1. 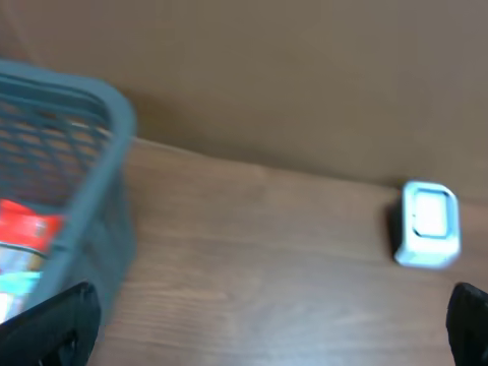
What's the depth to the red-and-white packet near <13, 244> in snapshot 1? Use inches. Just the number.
18
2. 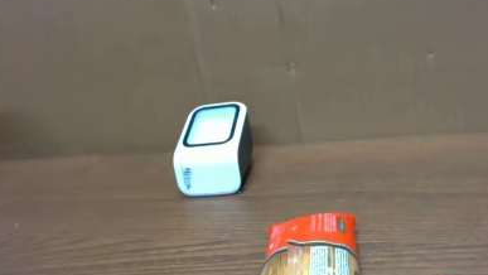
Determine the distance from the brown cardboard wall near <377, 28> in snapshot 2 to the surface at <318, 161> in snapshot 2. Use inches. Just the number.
8
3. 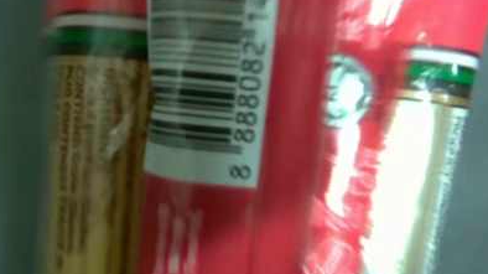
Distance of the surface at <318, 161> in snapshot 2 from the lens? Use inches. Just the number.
23
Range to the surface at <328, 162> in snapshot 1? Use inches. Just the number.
24
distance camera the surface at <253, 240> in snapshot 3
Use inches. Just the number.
2
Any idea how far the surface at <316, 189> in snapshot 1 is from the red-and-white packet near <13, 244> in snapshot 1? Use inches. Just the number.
19
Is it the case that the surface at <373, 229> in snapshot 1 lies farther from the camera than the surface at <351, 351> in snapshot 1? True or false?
true
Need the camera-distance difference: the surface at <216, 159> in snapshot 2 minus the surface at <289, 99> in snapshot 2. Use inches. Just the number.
-4
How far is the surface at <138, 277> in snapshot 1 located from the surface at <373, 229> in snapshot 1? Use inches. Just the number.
16
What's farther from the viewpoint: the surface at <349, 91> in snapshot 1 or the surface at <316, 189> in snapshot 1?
surface at <316, 189> in snapshot 1
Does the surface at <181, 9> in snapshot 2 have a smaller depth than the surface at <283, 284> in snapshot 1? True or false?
false
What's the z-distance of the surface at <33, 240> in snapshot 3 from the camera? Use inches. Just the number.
4
